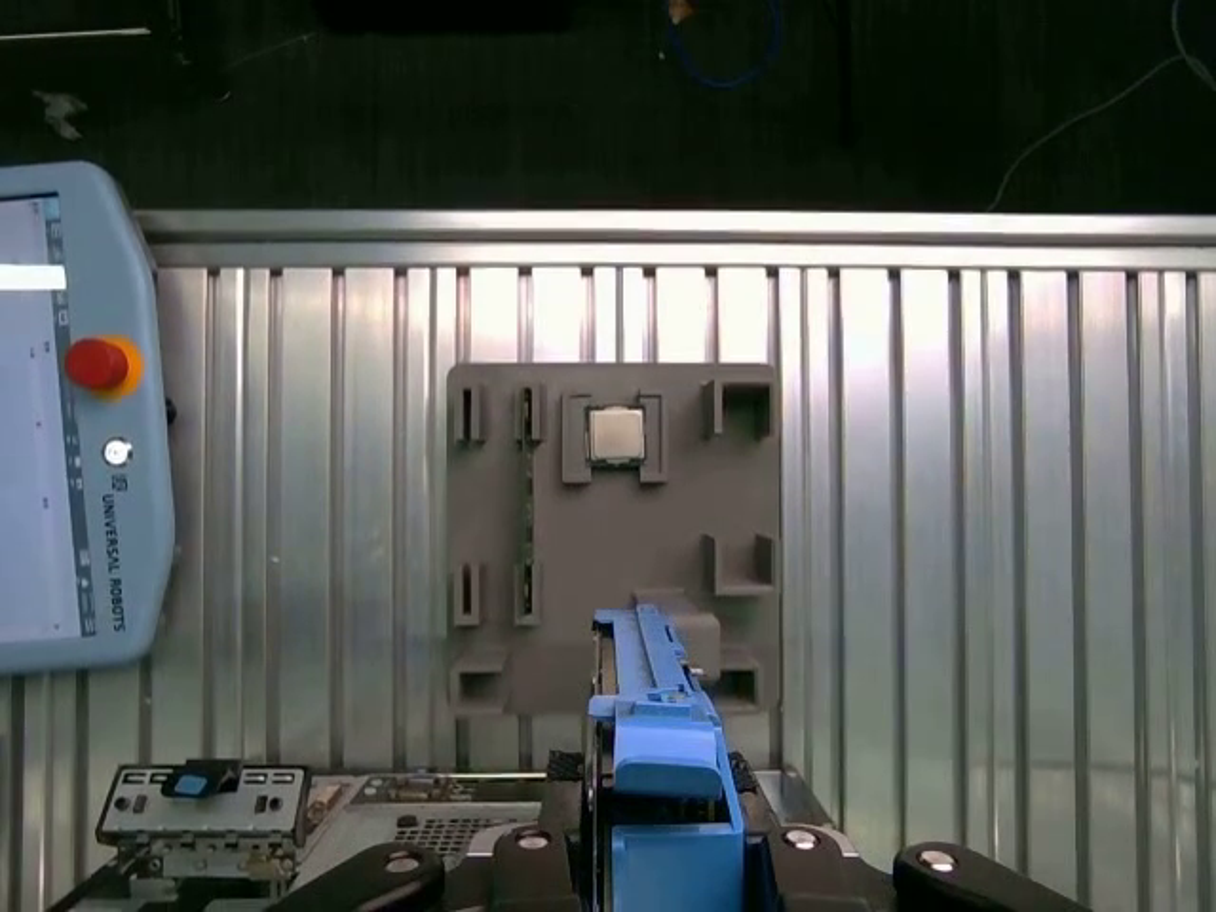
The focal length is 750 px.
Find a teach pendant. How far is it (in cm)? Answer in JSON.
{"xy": [78, 418], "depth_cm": 43.1}
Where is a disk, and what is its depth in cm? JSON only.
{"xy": [658, 749], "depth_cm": 12.3}
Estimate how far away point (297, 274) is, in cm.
47.5
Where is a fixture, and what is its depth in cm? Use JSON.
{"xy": [610, 534], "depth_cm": 46.5}
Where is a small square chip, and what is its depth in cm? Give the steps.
Location: (614, 437)
Edge pixels: (616, 407), (616, 466)
Span in the image = 466 − 407 = 59 px
Actual span ≈ 3.6 cm
Depth = focal length × actual span / span in the image = 750 × 3.6 / 59 = 45.8 cm
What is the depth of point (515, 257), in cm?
47.8
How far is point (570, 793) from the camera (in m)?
0.130
